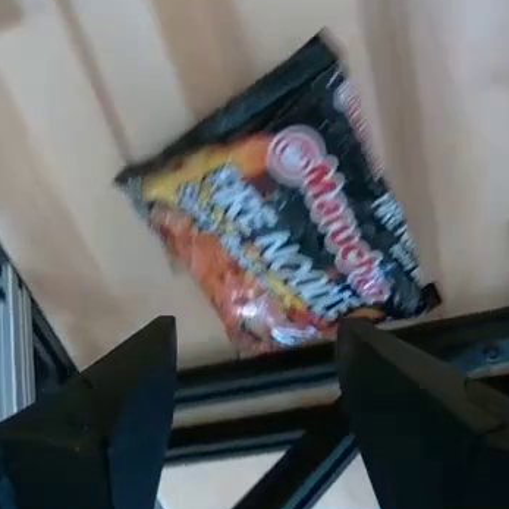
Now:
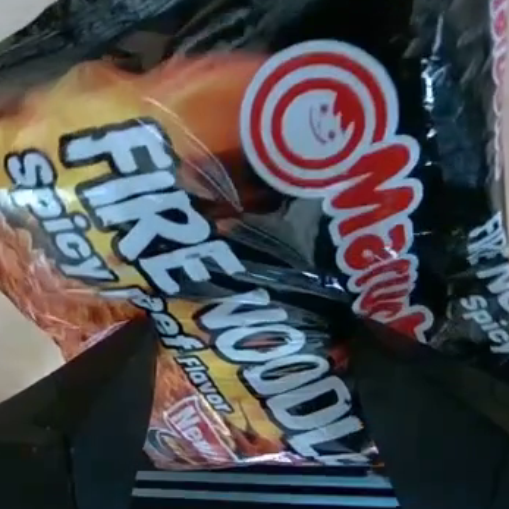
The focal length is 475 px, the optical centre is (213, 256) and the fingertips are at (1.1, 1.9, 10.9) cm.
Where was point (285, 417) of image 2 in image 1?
[307, 300]
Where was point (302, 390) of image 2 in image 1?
[314, 290]
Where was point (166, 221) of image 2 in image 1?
[243, 202]
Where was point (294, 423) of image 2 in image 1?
[312, 302]
